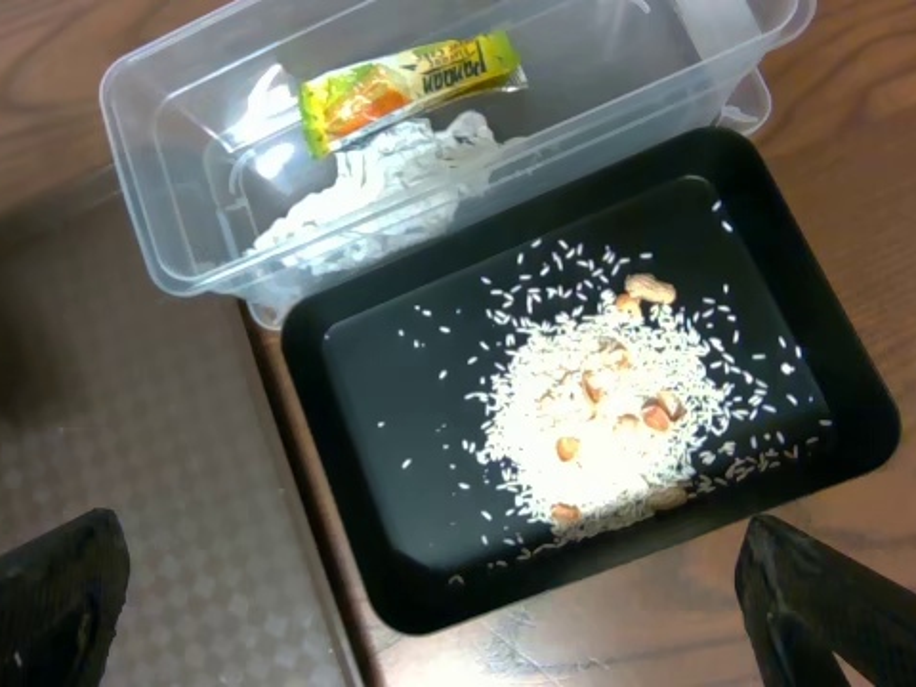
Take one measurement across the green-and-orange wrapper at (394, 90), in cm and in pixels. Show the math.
Actual span ≈ 13.4 cm
Edge pixels: (303, 123), (514, 48)
Span in pixels = √((514 - 303)² + (123 - 48)²) = 224 px
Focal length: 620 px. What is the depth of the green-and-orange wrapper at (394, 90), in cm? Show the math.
Distance from the camera = focal length × actual span / span in pixels = 620 × 13.4 / 224 = 37.1 cm
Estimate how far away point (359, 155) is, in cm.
37.1
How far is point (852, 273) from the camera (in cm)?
33.7
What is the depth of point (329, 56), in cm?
35.5
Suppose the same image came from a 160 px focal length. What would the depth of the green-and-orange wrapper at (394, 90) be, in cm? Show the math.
Distance from the camera = focal length × actual span / span in pixels = 160 × 13.4 / 224 = 9.6 cm
